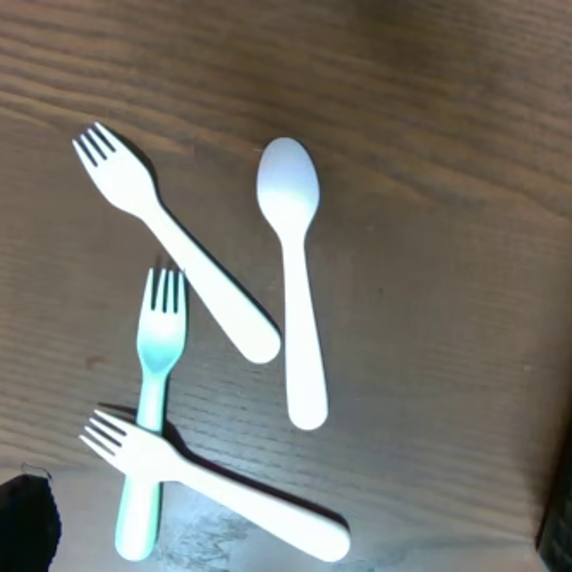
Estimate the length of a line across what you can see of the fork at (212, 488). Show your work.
True size ≈ 16.2 cm
Edge pixels: (84, 427), (346, 552)
Apparent size = sqrt((346 - 84)^2 + (552 - 427)^2) = 290 px
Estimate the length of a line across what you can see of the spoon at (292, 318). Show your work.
True size ≈ 16.0 cm
Edge pixels: (285, 138), (297, 426)
Apparent size = sqrt((297 - 285)^2 + (426 - 138)^2) = 288 px
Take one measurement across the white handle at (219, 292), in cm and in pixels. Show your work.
True size ≈ 10.4 cm
Edge pixels: (154, 210), (272, 358)
Apparent size = sqrt((272 - 154)^2 + (358 - 210)^2) = 189 px
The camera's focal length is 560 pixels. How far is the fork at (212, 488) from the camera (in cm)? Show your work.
Distance = focal length * true size / apparent size = 560 * 16.2 / 290 = 31.3 cm
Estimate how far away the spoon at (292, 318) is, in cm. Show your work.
Distance = focal length * true size / apparent size = 560 * 16.0 / 288 = 31.1 cm
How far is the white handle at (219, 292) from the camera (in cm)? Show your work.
Distance = focal length * true size / apparent size = 560 * 10.4 / 189 = 30.8 cm
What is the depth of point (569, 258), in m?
0.318
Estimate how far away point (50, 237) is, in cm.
30.6
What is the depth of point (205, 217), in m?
0.309
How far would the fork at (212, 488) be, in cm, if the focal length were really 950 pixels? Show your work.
Distance = focal length * true size / apparent size = 950 * 16.2 / 290 = 53.1 cm
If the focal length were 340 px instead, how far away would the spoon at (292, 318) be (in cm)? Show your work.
Distance = focal length * true size / apparent size = 340 * 16.0 / 288 = 18.9 cm
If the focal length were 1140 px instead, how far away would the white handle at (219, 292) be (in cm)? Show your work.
Distance = focal length * true size / apparent size = 1140 * 10.4 / 189 = 62.7 cm
